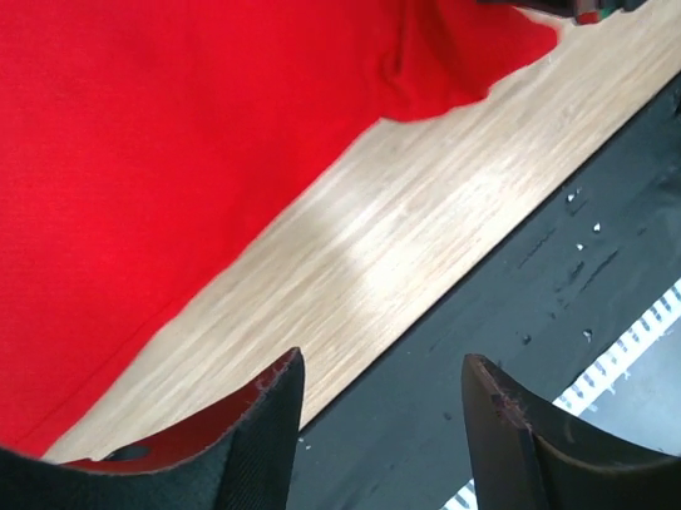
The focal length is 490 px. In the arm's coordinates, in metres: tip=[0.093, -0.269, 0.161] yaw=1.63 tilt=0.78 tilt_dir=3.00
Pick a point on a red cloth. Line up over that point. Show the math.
Red cloth: at (161, 125)
Spot straight below the gripper: (340, 305)
Gap right in the image ≈ -0.096 m
Gap up in the image ≈ 0.101 m
Image right, in the arm's axes = (cos(yaw), sin(yaw)) = (cos(1.63), sin(1.63)) = (-0.059, 0.998)
Image up, in the arm's axes = (-sin(yaw), cos(yaw)) = (-0.998, -0.059)
Move = gap right × image right + gap up × image up = -0.096 × (-0.059, 0.998) + 0.101 × (-0.998, -0.059) = (-0.095, -0.102) m
Target = tip + move = (0.093, -0.269) + (-0.095, -0.102) = (-0.002, -0.371) m
Distance to move = √((-0.095)² + (-0.102)²) = 0.139 m
Already lined up (within 0.02 m)? 0.139 ≥ 0.02, so no
